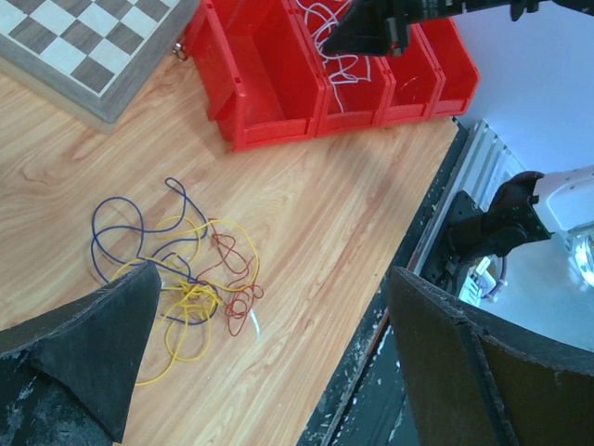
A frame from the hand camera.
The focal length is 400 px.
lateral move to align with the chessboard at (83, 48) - Left by 7.5 inches
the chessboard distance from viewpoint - 15.6 inches
